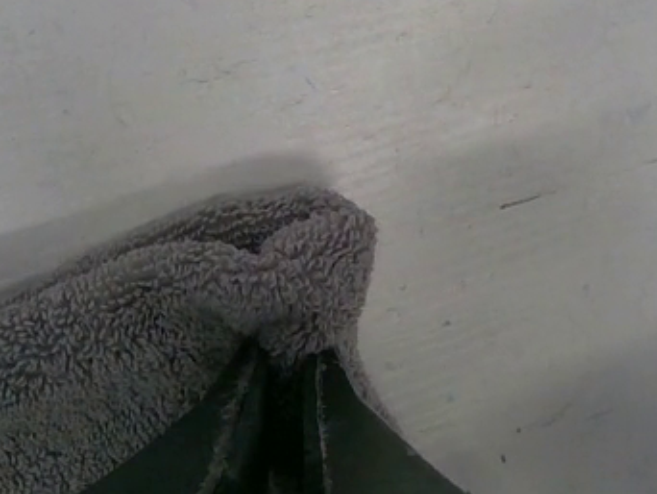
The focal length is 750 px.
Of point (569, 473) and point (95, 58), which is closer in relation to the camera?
point (95, 58)

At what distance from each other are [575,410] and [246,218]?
0.099 meters

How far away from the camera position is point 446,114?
15.4cm

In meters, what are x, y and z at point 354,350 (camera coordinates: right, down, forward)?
(0.005, 0.020, 0.147)

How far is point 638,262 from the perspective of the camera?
0.177 meters

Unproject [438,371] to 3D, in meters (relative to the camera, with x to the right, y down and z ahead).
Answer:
(0.026, 0.029, 0.174)

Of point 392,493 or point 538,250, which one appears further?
point 538,250

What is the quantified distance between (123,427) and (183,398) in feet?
0.045

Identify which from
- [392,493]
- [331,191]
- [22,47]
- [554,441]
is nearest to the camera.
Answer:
[392,493]

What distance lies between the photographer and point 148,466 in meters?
0.085

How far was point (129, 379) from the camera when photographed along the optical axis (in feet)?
0.463

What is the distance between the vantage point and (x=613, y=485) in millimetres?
198

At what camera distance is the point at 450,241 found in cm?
16.4

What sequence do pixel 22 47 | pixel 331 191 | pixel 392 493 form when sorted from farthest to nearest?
pixel 331 191 > pixel 22 47 > pixel 392 493

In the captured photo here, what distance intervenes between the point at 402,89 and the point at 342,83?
1.2cm

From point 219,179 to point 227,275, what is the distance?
0.026 meters

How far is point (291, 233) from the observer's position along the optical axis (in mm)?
136

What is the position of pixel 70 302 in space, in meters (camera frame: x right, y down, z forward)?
(-0.047, 0.010, 0.138)

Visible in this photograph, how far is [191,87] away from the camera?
14.2 centimetres

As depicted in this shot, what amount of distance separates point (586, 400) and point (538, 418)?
0.013m

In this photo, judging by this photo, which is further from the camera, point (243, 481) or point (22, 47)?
point (22, 47)

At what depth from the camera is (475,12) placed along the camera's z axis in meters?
0.149
